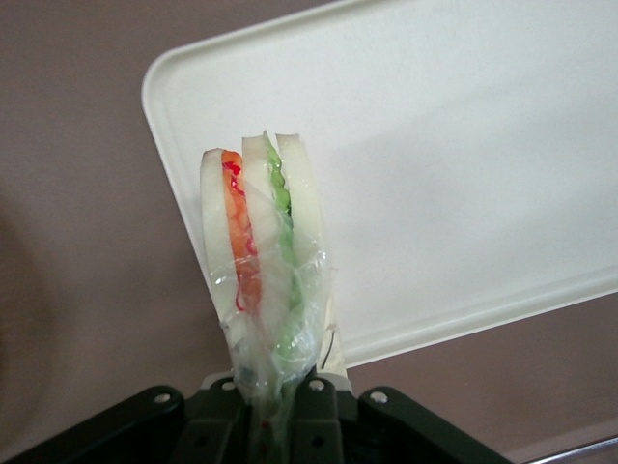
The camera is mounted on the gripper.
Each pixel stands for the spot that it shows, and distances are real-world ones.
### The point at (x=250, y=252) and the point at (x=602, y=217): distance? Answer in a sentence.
The distance is about 30.6cm.

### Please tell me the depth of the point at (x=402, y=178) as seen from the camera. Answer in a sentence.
Its depth is about 28.7cm.

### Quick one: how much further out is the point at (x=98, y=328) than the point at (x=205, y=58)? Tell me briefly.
4.1cm more distance.

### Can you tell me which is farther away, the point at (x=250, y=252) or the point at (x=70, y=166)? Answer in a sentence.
The point at (x=70, y=166) is the farther one.

